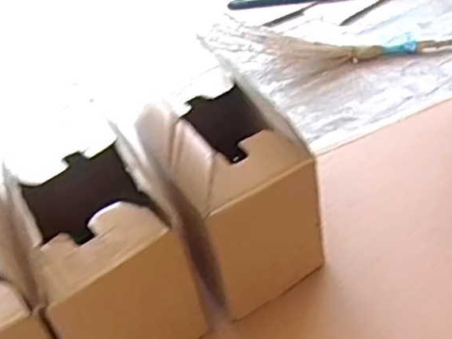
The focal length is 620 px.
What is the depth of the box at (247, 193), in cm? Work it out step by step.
Edge pixels: (155, 104), (244, 315)
Physical size ≈ 25.7 cm
Size in the image = √((244 - 155)² + (315 - 104)²) = 229 px
Depth = focal length · physical size / size in the image = 620 · 25.7 / 229 = 69.6 cm
